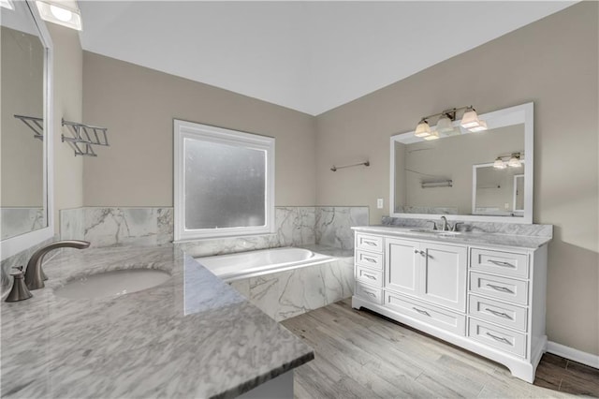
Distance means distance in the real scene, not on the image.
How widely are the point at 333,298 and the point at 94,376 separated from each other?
8.62 ft

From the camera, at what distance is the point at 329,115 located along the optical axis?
370 cm

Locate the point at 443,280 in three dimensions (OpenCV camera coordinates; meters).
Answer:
(1.15, 0.65, 1.97)

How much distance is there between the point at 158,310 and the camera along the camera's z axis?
2.27 ft

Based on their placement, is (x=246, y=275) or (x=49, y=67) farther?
(x=246, y=275)

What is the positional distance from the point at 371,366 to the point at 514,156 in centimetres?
204

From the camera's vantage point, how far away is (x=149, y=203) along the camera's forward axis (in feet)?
8.43

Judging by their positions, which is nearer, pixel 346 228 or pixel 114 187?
pixel 114 187

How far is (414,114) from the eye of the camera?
271 centimetres

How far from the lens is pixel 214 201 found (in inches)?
120

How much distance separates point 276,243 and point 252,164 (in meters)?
1.13

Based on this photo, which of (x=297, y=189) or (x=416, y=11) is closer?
(x=416, y=11)

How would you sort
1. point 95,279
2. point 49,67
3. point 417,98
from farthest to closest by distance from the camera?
1. point 417,98
2. point 49,67
3. point 95,279

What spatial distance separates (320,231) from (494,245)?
2337 millimetres

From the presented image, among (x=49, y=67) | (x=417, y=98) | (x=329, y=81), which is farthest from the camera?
(x=329, y=81)

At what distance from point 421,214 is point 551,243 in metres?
1.00

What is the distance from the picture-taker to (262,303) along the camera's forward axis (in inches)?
91.7

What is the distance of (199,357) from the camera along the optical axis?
48 centimetres

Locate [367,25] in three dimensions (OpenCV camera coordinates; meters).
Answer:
(0.67, -1.72, 2.45)

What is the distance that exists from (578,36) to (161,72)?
3.56 meters

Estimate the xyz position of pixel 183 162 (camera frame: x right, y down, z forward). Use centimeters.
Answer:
(-130, -42, 279)

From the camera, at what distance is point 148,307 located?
0.71 meters

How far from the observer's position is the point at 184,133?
9.15 ft
